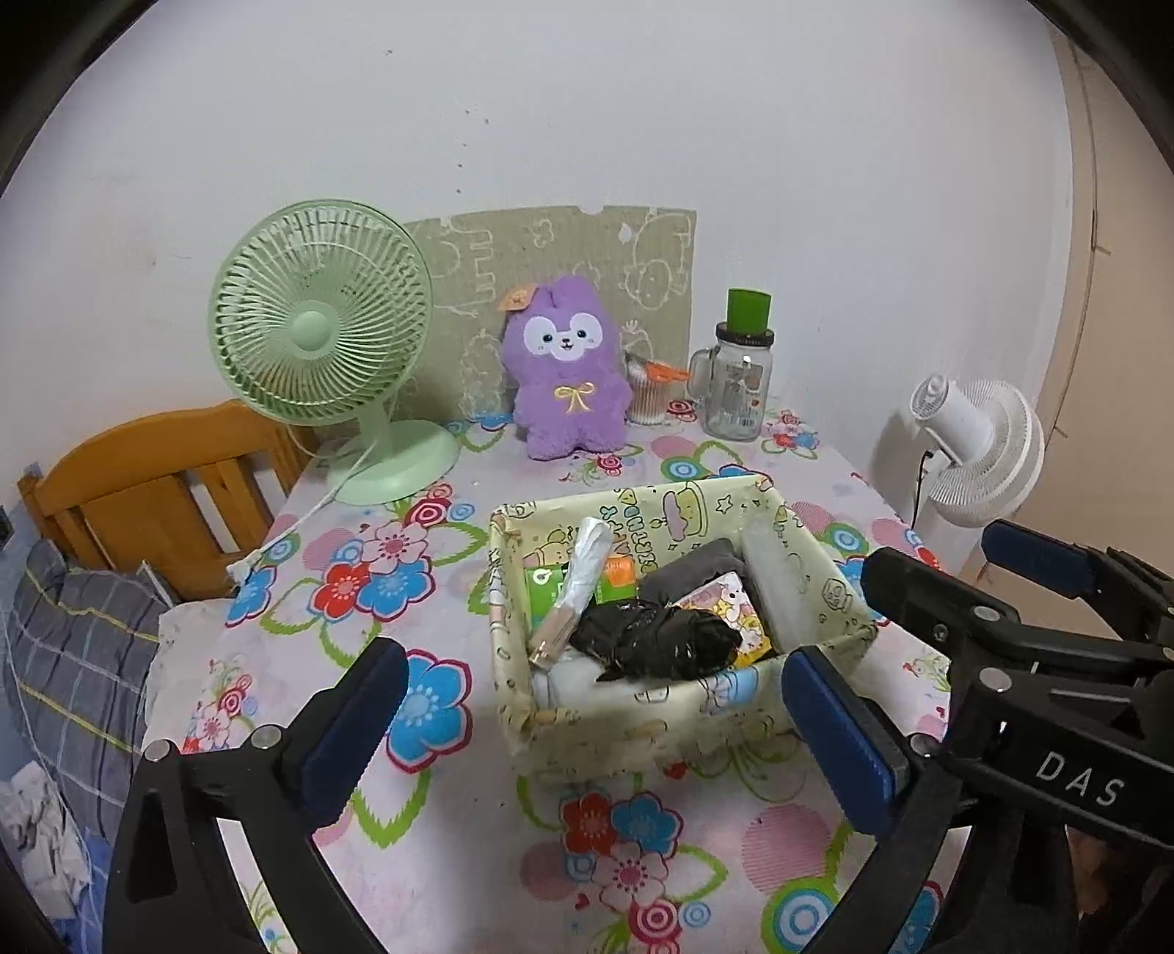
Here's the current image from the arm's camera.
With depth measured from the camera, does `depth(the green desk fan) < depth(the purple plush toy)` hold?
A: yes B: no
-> A
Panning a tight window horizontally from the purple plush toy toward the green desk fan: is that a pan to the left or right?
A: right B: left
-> B
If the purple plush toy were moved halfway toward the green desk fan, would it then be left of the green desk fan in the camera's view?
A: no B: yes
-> A
